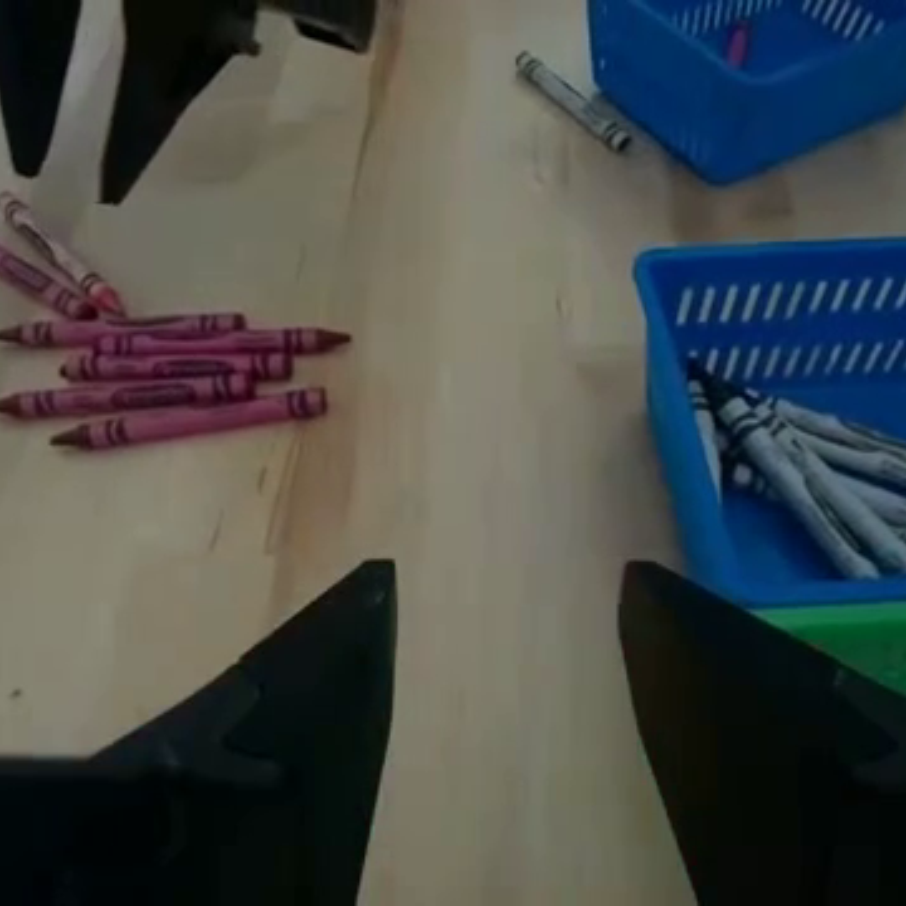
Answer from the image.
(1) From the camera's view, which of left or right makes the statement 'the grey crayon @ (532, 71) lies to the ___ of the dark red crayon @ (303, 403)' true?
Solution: right
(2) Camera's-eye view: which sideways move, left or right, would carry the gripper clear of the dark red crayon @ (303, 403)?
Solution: right
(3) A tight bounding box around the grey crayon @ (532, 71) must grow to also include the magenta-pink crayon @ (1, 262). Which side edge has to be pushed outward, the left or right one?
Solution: left
